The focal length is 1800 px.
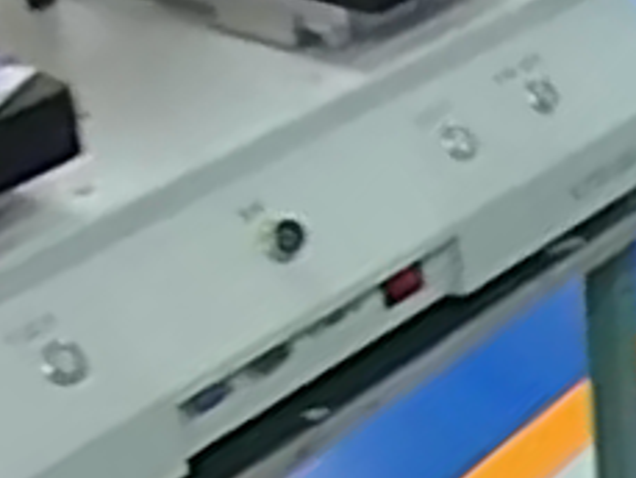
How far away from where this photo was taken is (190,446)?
0.860m

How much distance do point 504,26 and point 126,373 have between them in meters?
0.310

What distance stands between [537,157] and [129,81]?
0.224m

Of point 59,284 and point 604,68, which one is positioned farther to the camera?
point 604,68

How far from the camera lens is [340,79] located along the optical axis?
0.936m

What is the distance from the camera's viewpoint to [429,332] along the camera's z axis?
960 millimetres

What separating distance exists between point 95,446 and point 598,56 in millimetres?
375

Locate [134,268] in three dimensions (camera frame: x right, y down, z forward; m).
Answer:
(-0.086, 0.014, 0.852)

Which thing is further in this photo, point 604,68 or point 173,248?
point 604,68

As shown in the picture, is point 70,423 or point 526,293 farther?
point 526,293

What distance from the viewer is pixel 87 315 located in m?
0.830

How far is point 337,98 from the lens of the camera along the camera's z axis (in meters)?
0.926

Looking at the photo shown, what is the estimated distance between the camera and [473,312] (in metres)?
0.978

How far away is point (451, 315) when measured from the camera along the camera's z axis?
967 millimetres

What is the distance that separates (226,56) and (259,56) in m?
0.018

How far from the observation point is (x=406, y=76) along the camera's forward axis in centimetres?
95.5

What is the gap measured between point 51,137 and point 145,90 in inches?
6.70

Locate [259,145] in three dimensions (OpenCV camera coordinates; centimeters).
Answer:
(-2.9, -4.6, 89.5)

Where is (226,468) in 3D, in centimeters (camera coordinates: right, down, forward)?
(-4.5, 11.3, 88.6)

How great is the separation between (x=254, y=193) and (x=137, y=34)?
16.7cm

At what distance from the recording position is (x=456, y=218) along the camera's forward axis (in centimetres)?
94.7
